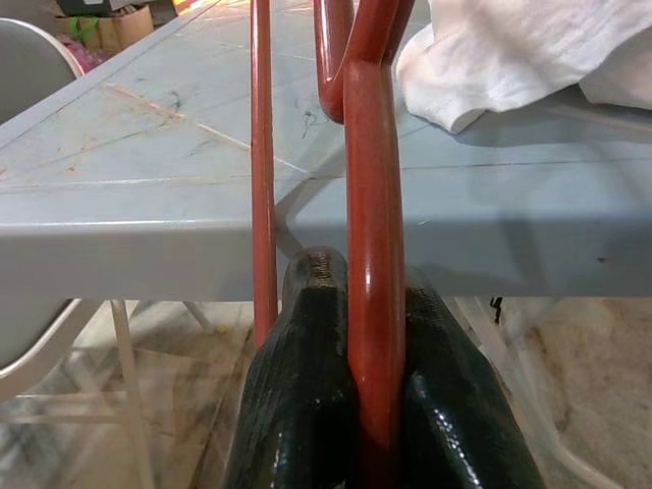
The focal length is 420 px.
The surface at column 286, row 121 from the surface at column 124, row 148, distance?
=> I'd say 7.6 cm.
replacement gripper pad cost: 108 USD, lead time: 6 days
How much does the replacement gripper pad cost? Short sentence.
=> The replacement gripper pad costs 108 USD.
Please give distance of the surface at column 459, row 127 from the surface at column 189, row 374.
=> About 96.7 cm.
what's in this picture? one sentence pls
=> Dark gripper fingers are around a glossy red bar in front of a scuffed grey table, with a crumpled white cloth on top and part of a chair off to the left.
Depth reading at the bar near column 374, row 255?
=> Its depth is about 6.2 cm.
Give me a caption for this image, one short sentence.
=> Black gripper fingers at a red metal bar beside a grey table.
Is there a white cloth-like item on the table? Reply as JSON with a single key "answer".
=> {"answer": "yes"}
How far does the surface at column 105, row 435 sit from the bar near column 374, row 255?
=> 104.3 cm
